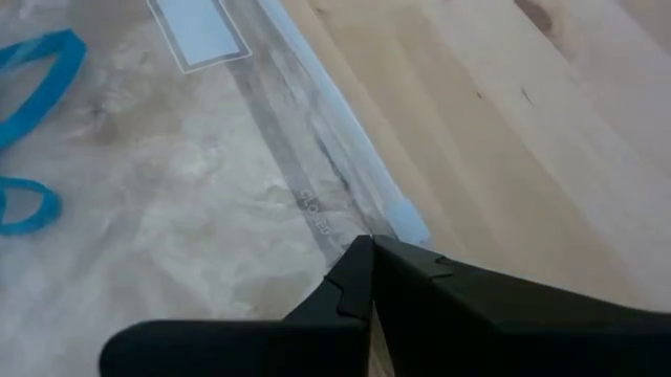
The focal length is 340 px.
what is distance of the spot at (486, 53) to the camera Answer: 5.6 inches.
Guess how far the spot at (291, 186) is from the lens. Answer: 4.6 inches.
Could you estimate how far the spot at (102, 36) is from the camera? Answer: 5.3 inches.
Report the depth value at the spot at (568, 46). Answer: 5.8 inches.
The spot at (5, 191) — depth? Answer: 4.4 inches.
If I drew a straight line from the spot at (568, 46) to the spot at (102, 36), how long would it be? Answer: 7.7 inches.
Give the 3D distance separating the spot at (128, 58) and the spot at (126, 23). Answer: 0.7 inches.
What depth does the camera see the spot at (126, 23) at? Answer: 5.5 inches.
